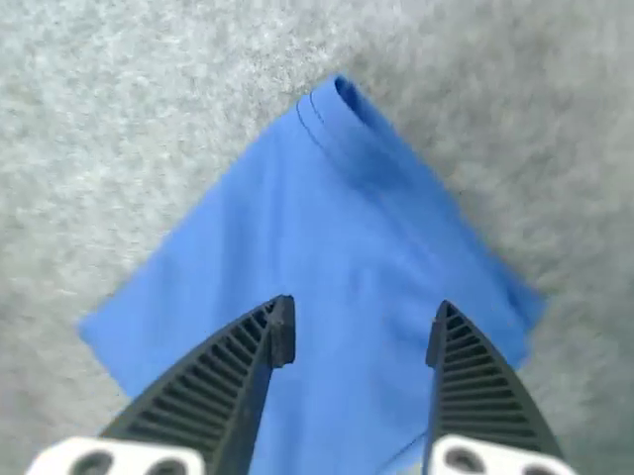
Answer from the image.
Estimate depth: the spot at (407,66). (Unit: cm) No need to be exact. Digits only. 20
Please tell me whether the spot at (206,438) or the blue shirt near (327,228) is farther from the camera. blue shirt near (327,228)
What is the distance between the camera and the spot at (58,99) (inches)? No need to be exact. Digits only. 9
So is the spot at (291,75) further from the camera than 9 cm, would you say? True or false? true
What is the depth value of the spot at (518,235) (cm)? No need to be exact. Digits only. 20
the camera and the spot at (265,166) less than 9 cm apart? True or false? false
